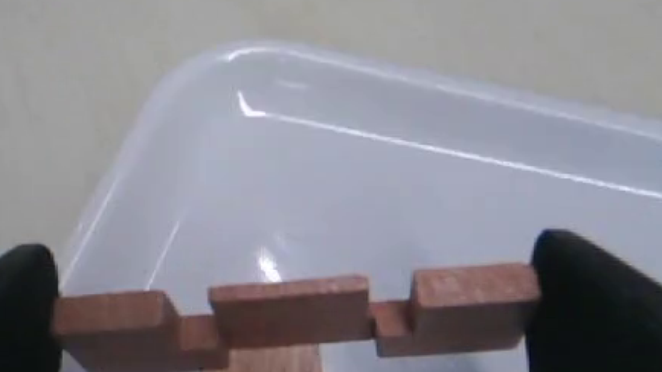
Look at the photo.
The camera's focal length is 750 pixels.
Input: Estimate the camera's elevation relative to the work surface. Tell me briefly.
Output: The camera is at 162 mm.
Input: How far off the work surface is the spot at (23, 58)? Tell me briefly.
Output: Its height is 0 mm.
